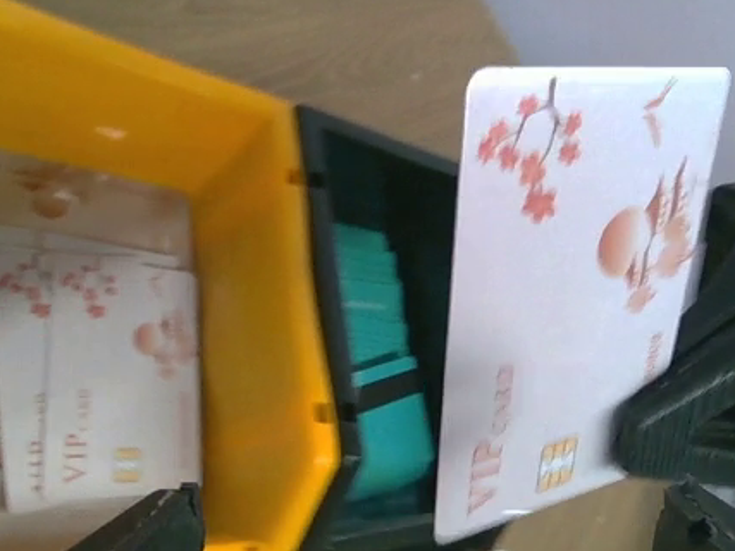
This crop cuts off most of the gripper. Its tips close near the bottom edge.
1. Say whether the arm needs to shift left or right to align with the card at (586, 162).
right
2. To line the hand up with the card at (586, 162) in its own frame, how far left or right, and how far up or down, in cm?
right 2.4 centimeters; up 4.5 centimeters
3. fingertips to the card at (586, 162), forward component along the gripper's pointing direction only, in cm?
2.8 centimeters
